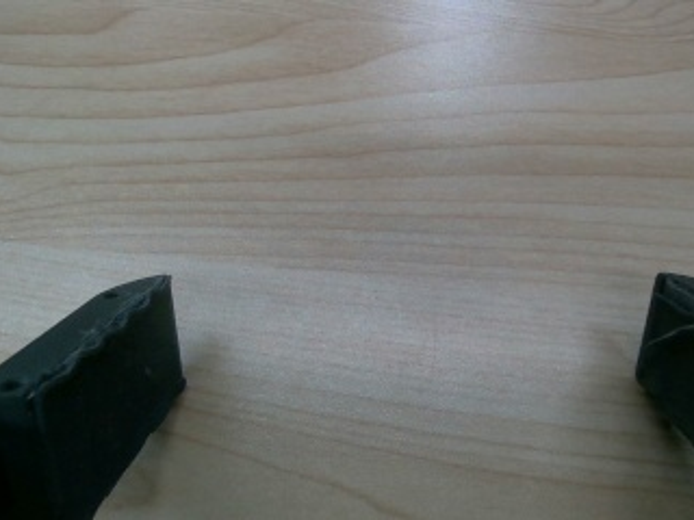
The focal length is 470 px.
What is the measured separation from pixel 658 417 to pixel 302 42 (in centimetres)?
13.4

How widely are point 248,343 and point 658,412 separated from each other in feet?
0.279

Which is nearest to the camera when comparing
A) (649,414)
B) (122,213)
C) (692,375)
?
(692,375)

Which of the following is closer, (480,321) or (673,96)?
(480,321)

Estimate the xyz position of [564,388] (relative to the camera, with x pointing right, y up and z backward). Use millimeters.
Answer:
(45, -26, -94)

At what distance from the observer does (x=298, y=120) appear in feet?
0.425

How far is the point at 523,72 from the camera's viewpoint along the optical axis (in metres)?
0.135

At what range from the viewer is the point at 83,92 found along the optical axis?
0.138m

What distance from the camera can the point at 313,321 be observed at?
103 mm

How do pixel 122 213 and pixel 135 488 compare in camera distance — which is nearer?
pixel 135 488

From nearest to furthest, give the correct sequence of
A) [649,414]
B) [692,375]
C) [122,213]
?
[692,375]
[649,414]
[122,213]

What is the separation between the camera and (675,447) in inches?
3.46

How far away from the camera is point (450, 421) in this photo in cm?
9.3

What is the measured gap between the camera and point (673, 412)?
7.7cm

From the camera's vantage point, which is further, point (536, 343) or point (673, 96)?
point (673, 96)

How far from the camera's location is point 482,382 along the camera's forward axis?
9.6 centimetres

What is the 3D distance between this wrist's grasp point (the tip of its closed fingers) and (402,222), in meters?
0.016

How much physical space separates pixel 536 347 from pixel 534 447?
0.020m

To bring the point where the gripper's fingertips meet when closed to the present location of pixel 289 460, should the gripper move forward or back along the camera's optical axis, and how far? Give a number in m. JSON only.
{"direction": "back", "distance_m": 0.021}

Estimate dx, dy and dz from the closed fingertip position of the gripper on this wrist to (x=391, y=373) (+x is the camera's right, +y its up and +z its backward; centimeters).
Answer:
(-0.5, -1.7, 1.4)

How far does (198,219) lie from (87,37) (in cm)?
8.0

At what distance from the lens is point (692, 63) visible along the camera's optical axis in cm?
13.5

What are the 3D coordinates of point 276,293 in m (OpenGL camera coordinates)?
(-0.016, -0.008, -0.107)

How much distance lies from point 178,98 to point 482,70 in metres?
0.088

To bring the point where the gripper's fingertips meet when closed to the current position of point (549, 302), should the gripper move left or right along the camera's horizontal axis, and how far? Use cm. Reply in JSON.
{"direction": "right", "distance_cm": 3.1}

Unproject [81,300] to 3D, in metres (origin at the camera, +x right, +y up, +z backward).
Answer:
(-0.059, -0.009, -0.108)

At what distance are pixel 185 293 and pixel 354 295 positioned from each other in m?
0.038
